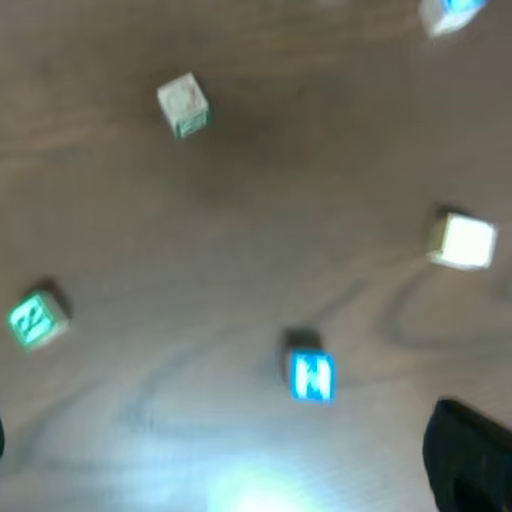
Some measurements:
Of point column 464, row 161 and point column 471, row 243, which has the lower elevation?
point column 464, row 161
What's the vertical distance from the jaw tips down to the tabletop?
approximately 267 mm
